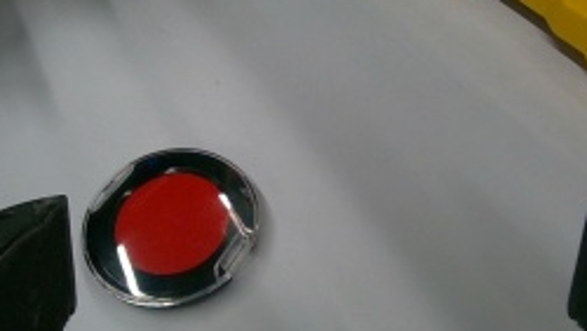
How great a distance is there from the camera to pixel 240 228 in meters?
0.174

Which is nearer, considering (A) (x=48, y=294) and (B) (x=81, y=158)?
(A) (x=48, y=294)

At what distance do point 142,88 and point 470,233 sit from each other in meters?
0.151

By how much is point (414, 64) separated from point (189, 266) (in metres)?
0.133

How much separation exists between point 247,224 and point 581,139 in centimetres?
13.3

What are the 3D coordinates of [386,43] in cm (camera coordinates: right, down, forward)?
(4.3, -5.6, 23.9)

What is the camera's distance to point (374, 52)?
236 millimetres

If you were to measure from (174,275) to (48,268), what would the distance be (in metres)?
0.091

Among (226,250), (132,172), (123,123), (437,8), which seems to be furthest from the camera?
(437,8)

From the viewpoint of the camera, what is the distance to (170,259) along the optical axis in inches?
6.63

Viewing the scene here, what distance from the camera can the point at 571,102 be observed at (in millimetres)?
214

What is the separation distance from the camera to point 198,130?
21.3 centimetres

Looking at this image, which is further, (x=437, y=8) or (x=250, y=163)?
(x=437, y=8)

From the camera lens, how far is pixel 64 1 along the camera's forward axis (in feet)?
0.896

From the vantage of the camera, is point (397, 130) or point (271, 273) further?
point (397, 130)

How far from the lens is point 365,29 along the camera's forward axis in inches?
9.67

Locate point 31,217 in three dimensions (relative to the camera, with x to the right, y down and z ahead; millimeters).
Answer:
(-40, 8, 76)

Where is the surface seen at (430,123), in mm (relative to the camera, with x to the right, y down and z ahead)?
(55, -17, 209)

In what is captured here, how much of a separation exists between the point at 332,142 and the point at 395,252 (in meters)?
0.053

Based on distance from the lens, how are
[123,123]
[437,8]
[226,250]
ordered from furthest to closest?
1. [437,8]
2. [123,123]
3. [226,250]

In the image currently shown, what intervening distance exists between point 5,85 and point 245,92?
11.6 cm

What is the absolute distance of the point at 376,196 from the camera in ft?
0.621

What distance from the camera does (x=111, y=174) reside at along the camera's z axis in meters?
0.201
